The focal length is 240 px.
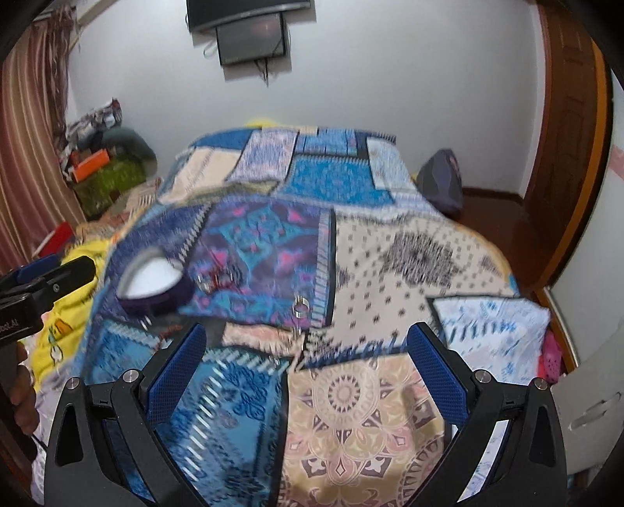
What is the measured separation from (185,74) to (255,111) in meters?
0.58

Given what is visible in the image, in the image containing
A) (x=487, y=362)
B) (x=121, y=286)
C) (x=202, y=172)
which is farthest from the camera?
(x=202, y=172)

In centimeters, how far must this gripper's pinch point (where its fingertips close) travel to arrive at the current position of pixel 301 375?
8.9

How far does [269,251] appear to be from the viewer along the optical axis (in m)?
0.31

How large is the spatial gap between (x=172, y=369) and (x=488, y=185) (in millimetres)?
2124

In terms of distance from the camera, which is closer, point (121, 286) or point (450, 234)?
point (121, 286)

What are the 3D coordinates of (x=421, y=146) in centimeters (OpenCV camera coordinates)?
(77.4, -74.2, 133.9)

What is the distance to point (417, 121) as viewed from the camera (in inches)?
48.38

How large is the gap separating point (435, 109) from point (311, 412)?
1.67 meters

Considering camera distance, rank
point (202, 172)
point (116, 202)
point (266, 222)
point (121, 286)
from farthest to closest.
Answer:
point (116, 202) > point (202, 172) > point (266, 222) > point (121, 286)

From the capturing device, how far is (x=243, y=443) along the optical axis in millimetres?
143

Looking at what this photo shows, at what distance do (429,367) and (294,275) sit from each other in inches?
8.70

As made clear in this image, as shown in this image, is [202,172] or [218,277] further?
[202,172]

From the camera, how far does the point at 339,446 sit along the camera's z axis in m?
0.13

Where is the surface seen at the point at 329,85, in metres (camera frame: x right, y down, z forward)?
(0.145, -1.019, 1.146)

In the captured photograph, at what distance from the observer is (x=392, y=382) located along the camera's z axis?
0.15 m

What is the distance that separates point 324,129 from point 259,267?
700 millimetres

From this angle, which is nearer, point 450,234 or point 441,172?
point 450,234

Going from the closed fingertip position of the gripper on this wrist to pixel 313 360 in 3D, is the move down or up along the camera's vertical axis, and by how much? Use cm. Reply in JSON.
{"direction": "down", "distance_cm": 5.3}

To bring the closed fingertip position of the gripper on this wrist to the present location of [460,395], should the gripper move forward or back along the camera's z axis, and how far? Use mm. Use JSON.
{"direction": "back", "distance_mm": 72}

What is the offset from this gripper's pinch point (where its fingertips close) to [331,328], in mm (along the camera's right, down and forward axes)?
(25, 31, 96)

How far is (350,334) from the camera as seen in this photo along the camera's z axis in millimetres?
200

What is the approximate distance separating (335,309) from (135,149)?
1.82 metres

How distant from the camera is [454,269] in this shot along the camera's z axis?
0.23 m

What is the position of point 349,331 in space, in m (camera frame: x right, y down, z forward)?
(0.040, 0.065, 0.204)

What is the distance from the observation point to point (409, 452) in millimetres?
116

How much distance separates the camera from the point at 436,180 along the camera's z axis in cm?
125.4
